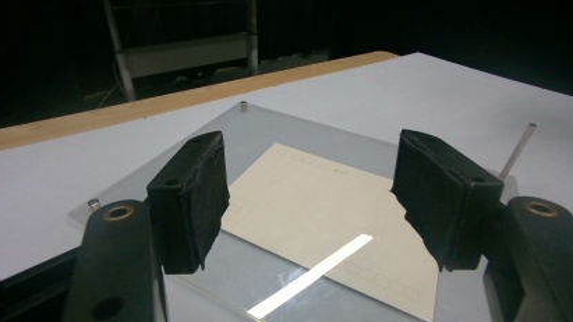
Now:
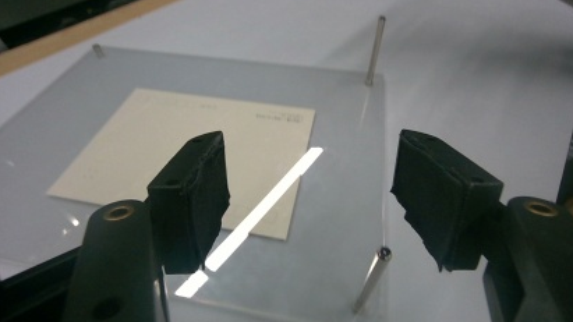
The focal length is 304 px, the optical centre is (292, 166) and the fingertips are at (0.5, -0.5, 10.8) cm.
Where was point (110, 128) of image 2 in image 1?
[252, 173]
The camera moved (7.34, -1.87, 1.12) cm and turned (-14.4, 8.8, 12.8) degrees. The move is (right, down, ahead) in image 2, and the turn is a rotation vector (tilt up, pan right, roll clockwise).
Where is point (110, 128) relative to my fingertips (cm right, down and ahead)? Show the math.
Same point in image 1: (252, 173)
Lens distortion: small
With the camera's turn undone = (252, 173) rotated by (14.4, -8.8, -12.8) degrees = (196, 110)
Disparity in x = 196 - 110 = 86 px
Pixels from centre = 196 - 292 = -96 px
Depth = (focal length * move right - pixels from centre * move ahead) / disparity = (304 * 7.34 - (-96) * 1.12) / 86 = (2231.36 - (-107.52)) / 86 = 2338.88 / 86 = 27.2 cm
Right of the camera ≈ -16.5 cm
Down from the camera ≈ -3.4 cm
From the fingertips = (right, down, depth) - fingertips = (-16.5, -3.4, 27.2) - (0.5, -0.5, 10.8) = (-17.0, -2.9, 16.4) cm
Between the fingers? no
